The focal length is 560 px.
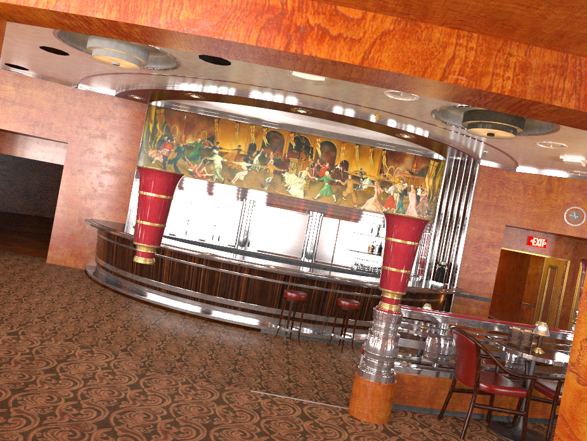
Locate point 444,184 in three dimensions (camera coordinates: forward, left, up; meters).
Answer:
(11.60, -3.10, 0.74)

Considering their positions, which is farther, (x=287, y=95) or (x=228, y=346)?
(x=287, y=95)

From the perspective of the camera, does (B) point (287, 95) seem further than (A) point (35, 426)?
Yes

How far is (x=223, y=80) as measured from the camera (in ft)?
26.9

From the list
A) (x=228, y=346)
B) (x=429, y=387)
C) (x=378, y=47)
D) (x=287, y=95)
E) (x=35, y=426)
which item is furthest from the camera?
(x=287, y=95)

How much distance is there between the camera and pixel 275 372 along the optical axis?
6614 millimetres

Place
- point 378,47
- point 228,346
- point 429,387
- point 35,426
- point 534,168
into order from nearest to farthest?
point 378,47, point 35,426, point 429,387, point 228,346, point 534,168

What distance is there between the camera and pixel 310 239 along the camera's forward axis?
11.7 m

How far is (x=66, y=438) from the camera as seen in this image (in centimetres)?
314

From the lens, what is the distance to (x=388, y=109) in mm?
8106

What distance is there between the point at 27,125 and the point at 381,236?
736cm

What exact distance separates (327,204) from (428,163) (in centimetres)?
228

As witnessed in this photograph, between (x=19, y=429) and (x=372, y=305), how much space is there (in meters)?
6.69

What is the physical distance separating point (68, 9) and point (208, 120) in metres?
9.64

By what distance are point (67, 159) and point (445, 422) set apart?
924cm

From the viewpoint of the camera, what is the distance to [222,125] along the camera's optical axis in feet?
38.1

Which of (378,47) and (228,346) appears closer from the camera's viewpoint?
(378,47)

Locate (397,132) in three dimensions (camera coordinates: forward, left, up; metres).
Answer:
(9.49, -1.76, 1.47)

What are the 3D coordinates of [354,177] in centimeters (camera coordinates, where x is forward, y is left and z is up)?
(1167, -125, 88)

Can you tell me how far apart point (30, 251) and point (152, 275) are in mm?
4982

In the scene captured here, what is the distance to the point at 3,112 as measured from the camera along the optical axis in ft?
35.0

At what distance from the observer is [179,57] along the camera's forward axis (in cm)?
730

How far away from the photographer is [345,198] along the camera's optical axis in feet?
38.3
